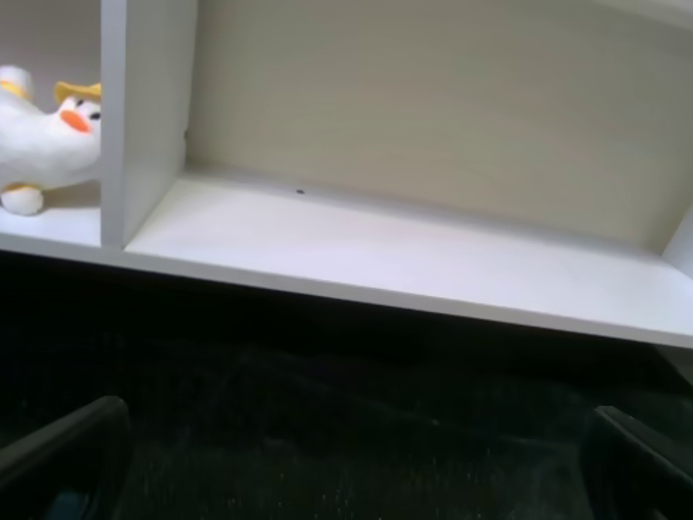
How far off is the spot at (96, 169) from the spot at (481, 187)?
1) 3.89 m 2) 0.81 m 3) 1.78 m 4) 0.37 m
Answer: 4
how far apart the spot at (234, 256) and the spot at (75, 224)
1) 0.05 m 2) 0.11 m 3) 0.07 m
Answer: 2
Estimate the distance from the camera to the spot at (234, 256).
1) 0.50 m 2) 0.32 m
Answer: 2
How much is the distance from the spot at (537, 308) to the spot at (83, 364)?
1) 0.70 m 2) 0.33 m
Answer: 2
